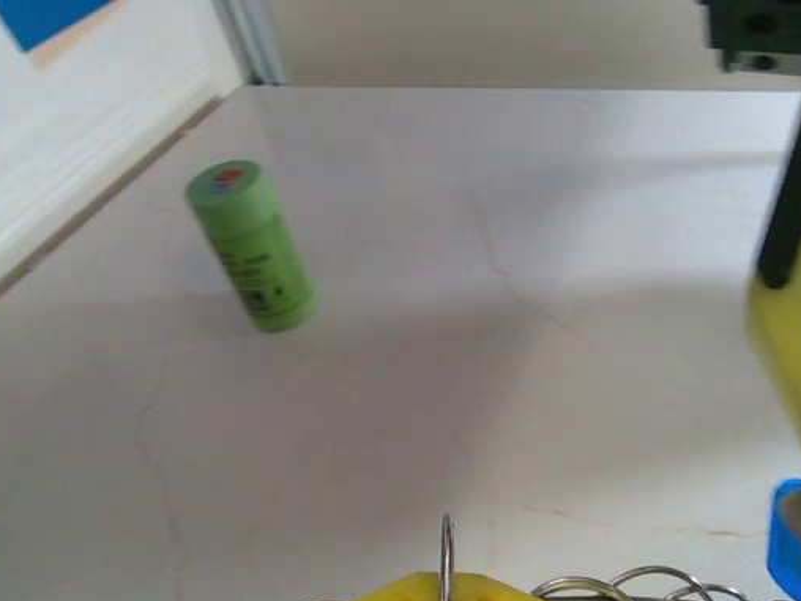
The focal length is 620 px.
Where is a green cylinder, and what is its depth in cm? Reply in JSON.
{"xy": [232, 197], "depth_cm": 36.1}
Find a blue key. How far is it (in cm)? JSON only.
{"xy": [789, 563], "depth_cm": 12.5}
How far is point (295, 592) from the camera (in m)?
0.307
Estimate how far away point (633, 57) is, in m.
0.629
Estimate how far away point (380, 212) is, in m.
0.515
